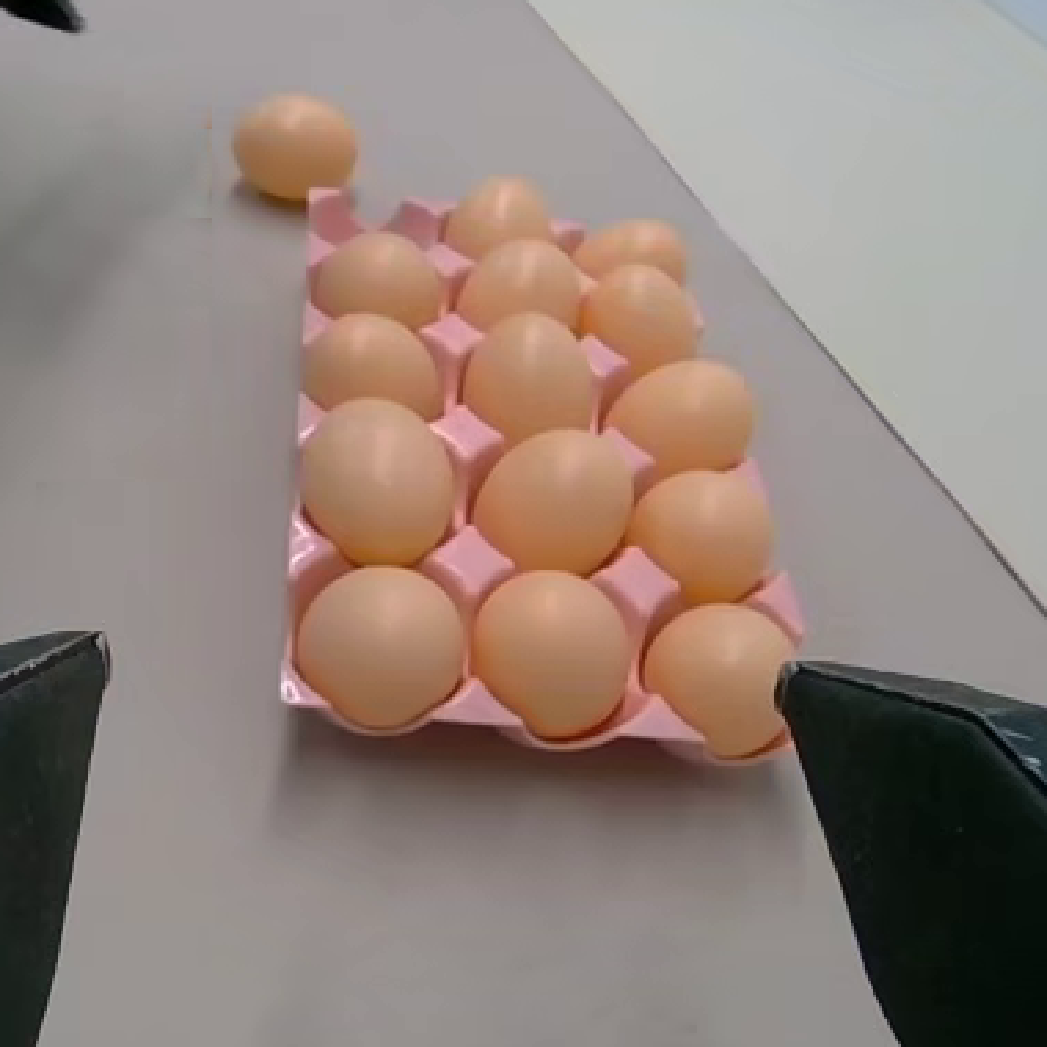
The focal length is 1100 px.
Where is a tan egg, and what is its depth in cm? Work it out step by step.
Pixel: (549, 640)
Edge pixels: (495, 590), (614, 709)
Span in the image = √((614 - 495)² + (709 - 590)²) = 168 px
Real span ≈ 4.0 cm
Distance = focal length · real span / span in the image = 1100 · 4.0 / 168 = 26.2 cm
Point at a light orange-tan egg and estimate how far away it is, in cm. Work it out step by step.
Pixel: (378, 478)
Edge pixels: (301, 482), (453, 482)
Span in the image = 453 - 301 = 152 px
Real span ≈ 4.0 cm
Distance = focal length · real span / span in the image = 1100 · 4.0 / 152 = 28.9 cm
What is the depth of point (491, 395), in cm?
32.0
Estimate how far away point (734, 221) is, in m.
0.49
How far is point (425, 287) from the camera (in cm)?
34.3
